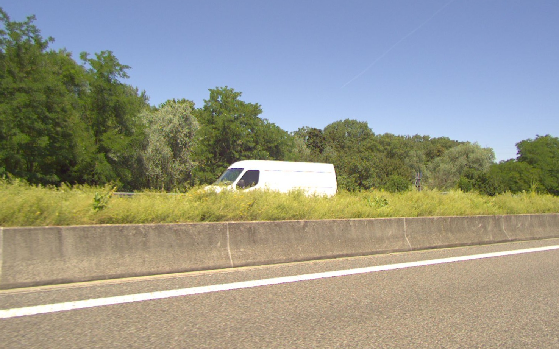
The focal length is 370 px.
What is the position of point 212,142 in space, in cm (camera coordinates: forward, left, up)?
(3520, 637, 288)

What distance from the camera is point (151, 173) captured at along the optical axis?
37.1m

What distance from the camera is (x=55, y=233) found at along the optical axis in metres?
5.51

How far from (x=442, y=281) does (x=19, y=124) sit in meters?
26.6

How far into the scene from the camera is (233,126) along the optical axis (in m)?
33.2

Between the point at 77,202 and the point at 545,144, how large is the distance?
95.0 metres

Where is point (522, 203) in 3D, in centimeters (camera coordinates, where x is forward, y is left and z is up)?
(1422, -893, -105)

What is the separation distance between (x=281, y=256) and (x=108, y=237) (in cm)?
332

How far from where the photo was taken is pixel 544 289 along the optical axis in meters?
5.95

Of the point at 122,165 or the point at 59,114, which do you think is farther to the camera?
the point at 122,165

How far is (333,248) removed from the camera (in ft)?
27.6

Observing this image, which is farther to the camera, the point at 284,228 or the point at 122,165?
the point at 122,165

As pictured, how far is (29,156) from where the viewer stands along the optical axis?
24.7 meters

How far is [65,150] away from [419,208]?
25496 mm

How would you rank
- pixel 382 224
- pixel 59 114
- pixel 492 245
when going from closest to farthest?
pixel 382 224
pixel 492 245
pixel 59 114

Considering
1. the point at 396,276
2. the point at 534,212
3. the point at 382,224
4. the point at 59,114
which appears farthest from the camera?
the point at 59,114

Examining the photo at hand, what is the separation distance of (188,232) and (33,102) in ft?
77.6

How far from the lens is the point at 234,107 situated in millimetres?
35158

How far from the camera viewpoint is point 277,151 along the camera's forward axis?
1463 inches

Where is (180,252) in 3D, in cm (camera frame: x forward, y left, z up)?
(651, 177, -133)

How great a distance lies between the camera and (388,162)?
236 ft

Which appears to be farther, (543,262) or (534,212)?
(534,212)

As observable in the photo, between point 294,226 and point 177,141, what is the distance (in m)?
36.5
